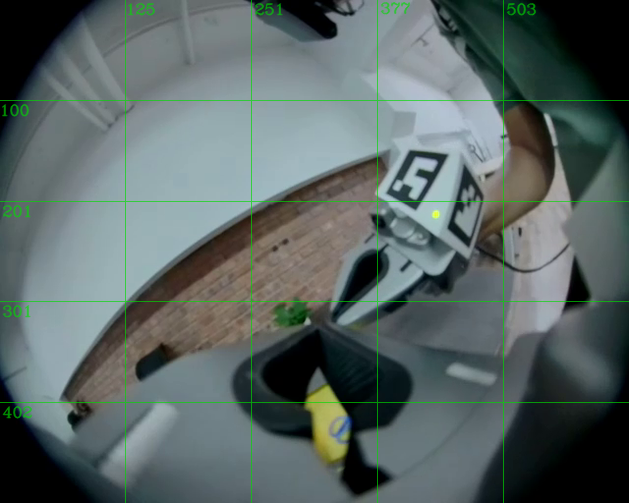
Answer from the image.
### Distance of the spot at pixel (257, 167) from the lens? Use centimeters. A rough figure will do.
61 centimeters

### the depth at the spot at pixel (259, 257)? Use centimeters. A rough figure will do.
71 centimeters

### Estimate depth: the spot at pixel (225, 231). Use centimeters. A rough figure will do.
66 centimeters

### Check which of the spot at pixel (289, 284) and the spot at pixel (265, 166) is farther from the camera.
The spot at pixel (289, 284)

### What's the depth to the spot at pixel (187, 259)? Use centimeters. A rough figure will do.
59 centimeters

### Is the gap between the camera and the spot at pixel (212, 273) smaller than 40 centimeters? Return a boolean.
False

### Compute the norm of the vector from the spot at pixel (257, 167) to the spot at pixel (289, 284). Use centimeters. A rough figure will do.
60 centimeters

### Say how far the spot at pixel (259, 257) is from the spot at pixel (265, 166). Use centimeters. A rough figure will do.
44 centimeters

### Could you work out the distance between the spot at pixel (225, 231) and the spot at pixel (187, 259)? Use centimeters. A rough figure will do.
23 centimeters

